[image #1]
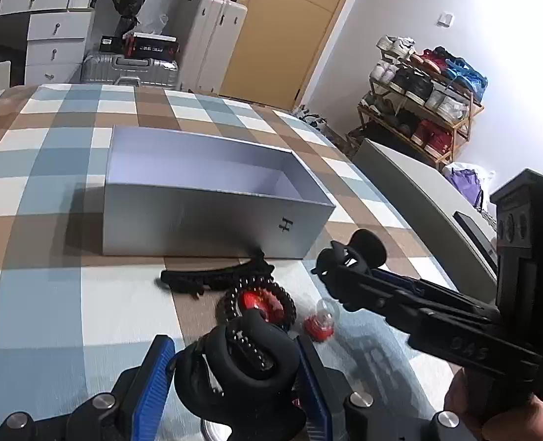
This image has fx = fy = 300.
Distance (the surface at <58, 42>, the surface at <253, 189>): 63.0 inches
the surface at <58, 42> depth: 43.2 inches
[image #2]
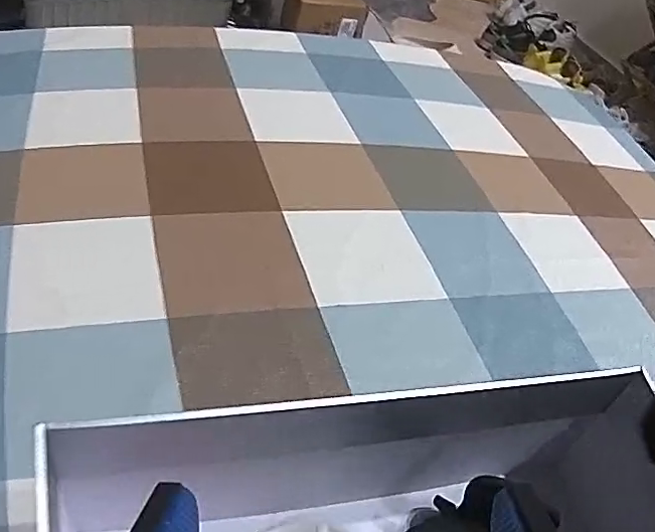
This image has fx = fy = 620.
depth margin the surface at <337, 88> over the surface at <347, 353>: 6.7 inches
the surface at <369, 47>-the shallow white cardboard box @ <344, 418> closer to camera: the shallow white cardboard box @ <344, 418>
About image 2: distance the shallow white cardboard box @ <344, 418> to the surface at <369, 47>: 15.8 inches
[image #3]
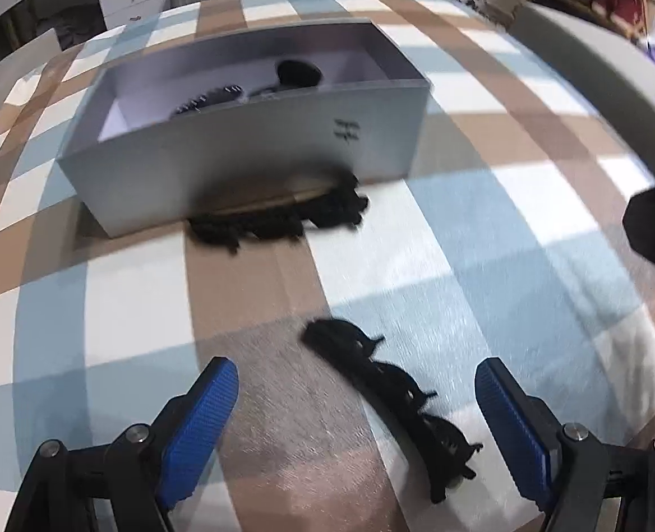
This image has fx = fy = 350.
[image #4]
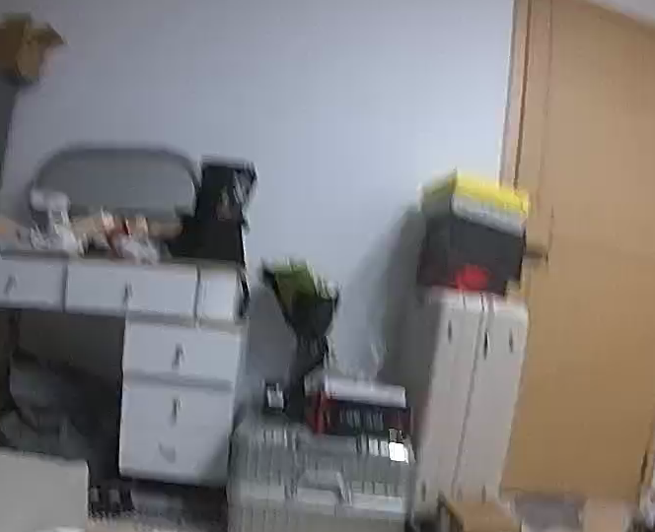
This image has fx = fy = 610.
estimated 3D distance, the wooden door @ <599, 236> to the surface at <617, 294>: 9.5 inches
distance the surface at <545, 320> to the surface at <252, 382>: 44.9 inches
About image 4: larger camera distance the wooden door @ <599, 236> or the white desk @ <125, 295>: the wooden door
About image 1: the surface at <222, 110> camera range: 22.2 inches
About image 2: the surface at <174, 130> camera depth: 13.2 inches
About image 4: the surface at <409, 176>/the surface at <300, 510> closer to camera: the surface at <300, 510>
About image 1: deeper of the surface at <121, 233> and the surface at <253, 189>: the surface at <253, 189>
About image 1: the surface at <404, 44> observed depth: 56.6 inches
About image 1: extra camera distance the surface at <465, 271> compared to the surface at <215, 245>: 7.4 inches
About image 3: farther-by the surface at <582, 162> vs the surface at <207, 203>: 1.7 inches
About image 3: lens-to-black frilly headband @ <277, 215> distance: 6.6 inches
